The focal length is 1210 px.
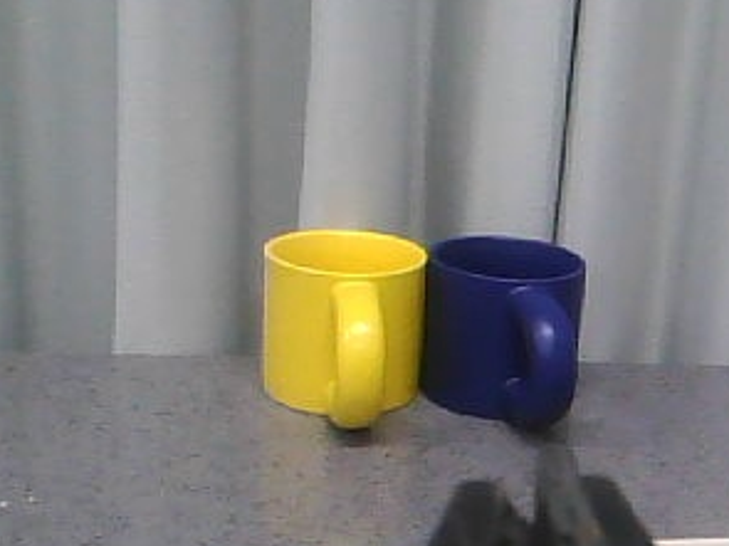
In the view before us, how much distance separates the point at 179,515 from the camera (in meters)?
0.544

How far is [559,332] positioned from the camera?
1.967 ft

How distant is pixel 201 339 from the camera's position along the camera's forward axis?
0.738m

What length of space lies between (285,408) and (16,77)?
24.2 cm

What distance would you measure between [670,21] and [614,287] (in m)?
0.162

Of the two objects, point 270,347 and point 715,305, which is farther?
point 715,305

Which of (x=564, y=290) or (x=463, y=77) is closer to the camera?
(x=564, y=290)

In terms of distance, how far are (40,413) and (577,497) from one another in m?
0.568

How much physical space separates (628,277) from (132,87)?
307mm

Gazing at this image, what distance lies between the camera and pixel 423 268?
25.89 inches

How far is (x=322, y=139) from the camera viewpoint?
69.9 centimetres

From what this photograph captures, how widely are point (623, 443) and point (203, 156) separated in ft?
0.938

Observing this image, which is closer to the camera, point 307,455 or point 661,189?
point 307,455

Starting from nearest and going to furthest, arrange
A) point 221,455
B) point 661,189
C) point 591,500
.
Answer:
point 591,500 < point 221,455 < point 661,189

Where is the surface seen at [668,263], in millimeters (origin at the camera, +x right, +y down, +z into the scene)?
(186, -6, 727)

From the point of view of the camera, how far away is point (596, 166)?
693 millimetres

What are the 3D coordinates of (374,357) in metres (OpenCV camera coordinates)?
(0.005, 0.041, 0.602)

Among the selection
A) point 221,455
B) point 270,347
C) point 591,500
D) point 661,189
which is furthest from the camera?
point 661,189

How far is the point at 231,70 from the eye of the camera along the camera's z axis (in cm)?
70.2

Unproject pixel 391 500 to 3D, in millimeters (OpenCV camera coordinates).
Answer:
(13, 105, 560)

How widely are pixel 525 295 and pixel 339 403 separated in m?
0.109

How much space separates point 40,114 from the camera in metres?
0.722

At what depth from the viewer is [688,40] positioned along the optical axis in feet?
2.247
